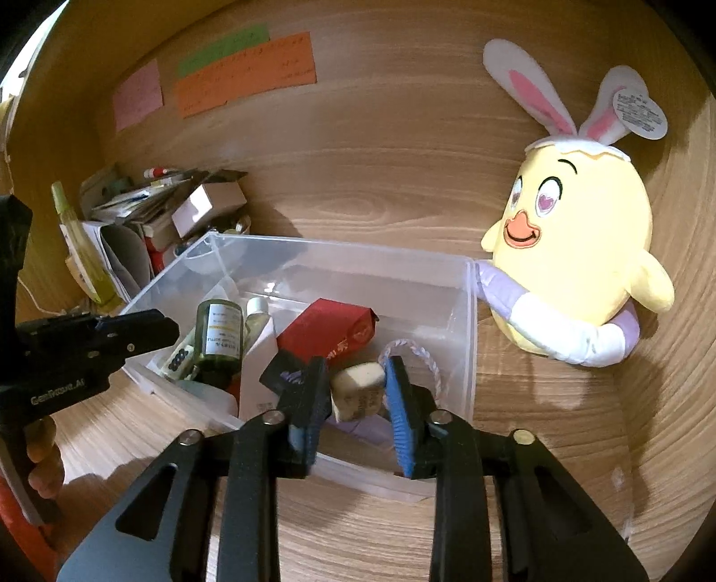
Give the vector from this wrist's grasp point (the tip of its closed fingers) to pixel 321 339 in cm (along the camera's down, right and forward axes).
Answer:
(-0.6, -2.3, 7.0)

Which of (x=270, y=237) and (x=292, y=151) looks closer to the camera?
(x=270, y=237)

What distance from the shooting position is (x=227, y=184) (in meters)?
0.303

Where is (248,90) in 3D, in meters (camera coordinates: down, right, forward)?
(-0.240, -0.121, 0.237)

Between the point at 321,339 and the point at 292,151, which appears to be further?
the point at 292,151

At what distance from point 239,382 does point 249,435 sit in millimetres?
127

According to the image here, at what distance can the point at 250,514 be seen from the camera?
4.2 centimetres

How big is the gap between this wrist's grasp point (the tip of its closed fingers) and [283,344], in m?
0.091

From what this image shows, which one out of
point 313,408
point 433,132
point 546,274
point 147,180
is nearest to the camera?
point 313,408

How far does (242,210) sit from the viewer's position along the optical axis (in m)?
0.340

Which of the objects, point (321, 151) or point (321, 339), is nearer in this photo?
point (321, 339)

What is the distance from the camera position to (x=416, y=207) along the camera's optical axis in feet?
0.952

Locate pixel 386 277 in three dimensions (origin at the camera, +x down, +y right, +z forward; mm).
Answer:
(-17, 28, 226)

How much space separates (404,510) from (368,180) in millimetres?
302

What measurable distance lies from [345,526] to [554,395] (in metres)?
0.184

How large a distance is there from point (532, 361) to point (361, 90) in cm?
30.2

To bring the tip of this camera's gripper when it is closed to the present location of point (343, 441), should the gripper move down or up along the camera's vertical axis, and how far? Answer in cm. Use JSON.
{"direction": "down", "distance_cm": 6.1}

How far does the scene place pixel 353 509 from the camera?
5.25 inches

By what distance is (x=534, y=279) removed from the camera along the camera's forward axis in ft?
0.496

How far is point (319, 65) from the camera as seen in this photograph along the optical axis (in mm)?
208

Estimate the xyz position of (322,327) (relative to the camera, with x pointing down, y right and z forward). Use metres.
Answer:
(0.022, -0.023, 0.208)

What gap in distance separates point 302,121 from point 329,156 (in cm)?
5.2

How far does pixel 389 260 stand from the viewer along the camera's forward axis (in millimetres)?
213

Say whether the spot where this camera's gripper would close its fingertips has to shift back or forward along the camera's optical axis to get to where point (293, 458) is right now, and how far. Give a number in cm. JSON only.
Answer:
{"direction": "back", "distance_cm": 6.3}

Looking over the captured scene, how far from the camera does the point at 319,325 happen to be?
8.30 inches

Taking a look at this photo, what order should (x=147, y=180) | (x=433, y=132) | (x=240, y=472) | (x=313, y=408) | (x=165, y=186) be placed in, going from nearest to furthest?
1. (x=240, y=472)
2. (x=313, y=408)
3. (x=433, y=132)
4. (x=165, y=186)
5. (x=147, y=180)

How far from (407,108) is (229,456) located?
0.966ft
